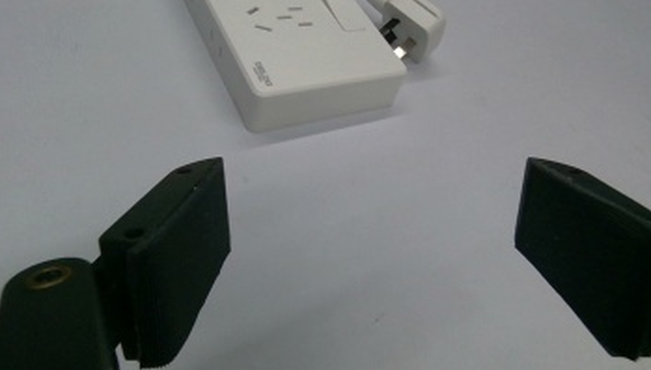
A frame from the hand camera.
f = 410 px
depth reading for the point at (489,124): 9.6 inches
range to the plug near (413,27): 9.2 inches
distance from camera to the power strip near (295,32): 8.0 inches
the point at (554,47) or the point at (400,25) farther away: the point at (554,47)
distance from camera to the point at (6,169): 6.1 inches
est. distance the power strip near (295,32) to the plug near (413,27): 2.9 inches
farther one between the point at (219,240) and the point at (60,19): the point at (60,19)
